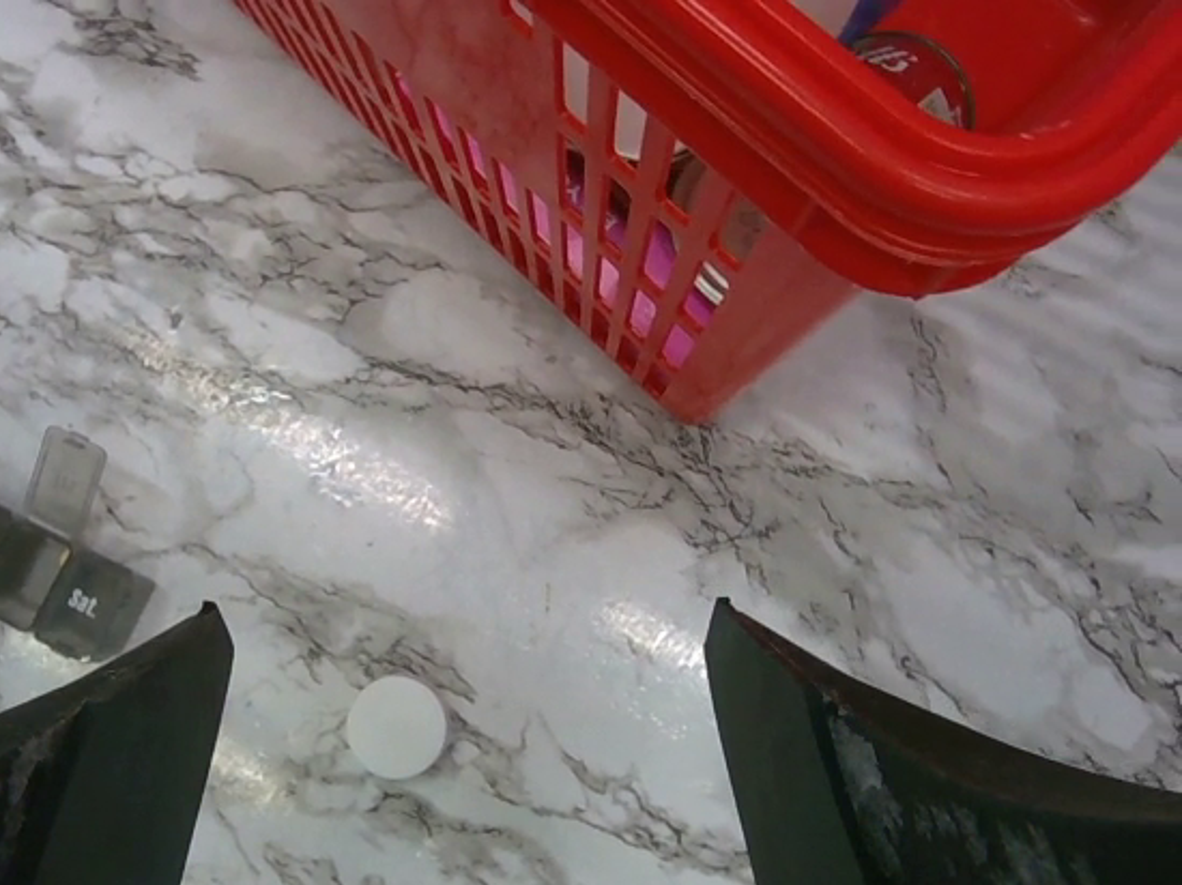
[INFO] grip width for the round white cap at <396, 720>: 3.8 centimetres.
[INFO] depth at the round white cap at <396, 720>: 32.1 centimetres.
